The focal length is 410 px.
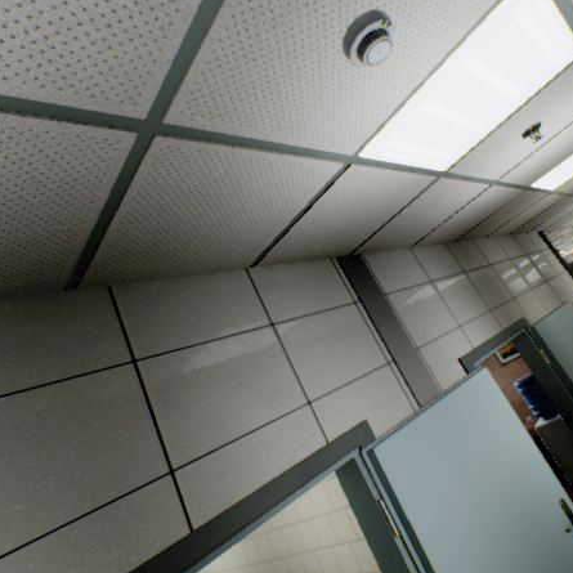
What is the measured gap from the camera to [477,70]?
5.52 ft

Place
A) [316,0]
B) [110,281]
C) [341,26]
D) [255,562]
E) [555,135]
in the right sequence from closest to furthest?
[316,0] < [341,26] < [110,281] < [555,135] < [255,562]

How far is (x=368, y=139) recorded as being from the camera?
185 centimetres

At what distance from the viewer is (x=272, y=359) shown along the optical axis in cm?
234

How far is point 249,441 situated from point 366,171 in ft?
4.77

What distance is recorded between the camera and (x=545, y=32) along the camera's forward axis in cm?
164

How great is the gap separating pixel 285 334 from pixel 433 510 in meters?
1.25

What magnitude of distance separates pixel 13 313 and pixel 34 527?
2.54 feet

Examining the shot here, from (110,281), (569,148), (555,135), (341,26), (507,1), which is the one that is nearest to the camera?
(341,26)

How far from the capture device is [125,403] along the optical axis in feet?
5.96

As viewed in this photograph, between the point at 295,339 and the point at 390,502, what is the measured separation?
101 cm

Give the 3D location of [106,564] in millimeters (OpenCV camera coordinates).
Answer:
(-595, 926, 1529)

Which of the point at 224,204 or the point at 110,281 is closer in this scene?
the point at 224,204

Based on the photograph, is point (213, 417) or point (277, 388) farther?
point (277, 388)

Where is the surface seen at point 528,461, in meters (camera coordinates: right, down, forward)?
(1.71, 1.22, 2.85)

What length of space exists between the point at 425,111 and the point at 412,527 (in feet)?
6.81

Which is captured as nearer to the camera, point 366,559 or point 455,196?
point 455,196

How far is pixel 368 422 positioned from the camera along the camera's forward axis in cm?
250

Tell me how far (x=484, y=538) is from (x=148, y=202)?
2506 millimetres

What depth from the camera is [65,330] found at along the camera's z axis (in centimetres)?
183

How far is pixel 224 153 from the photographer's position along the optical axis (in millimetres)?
1496

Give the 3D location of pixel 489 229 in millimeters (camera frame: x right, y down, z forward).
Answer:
(2588, -725, 4965)

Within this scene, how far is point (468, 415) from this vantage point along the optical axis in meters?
2.79
